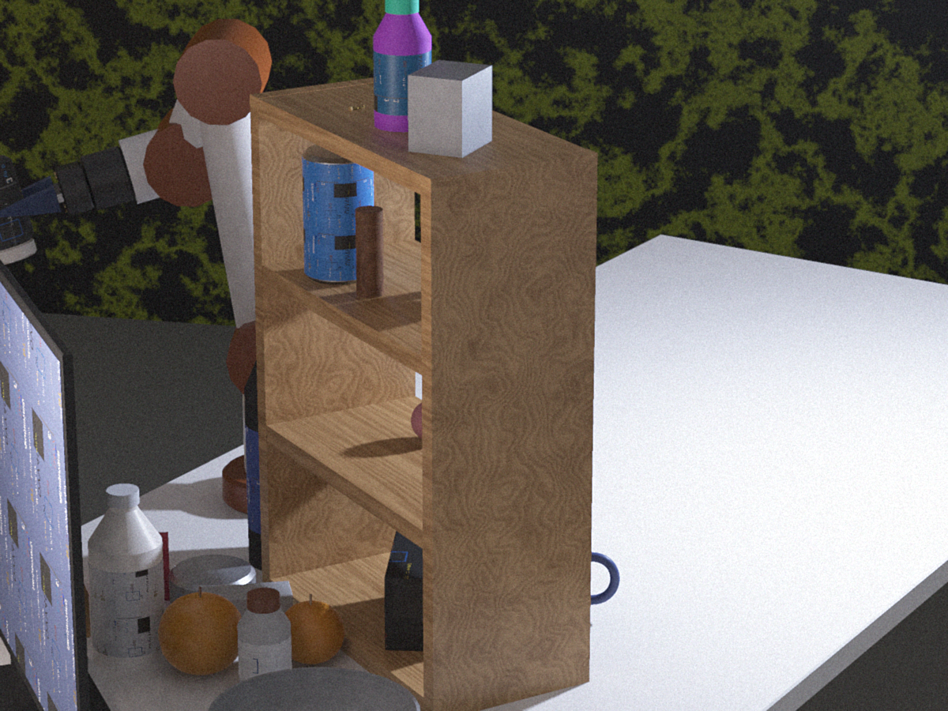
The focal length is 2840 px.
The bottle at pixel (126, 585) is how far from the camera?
Approximately 2.62 m.
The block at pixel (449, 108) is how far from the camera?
Approximately 2.44 m.
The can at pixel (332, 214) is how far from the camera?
Approximately 2.62 m.
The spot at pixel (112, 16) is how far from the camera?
Approximately 6.10 m.
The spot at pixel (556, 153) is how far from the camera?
Approximately 2.46 m.
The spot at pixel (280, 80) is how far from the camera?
Approximately 6.07 m.
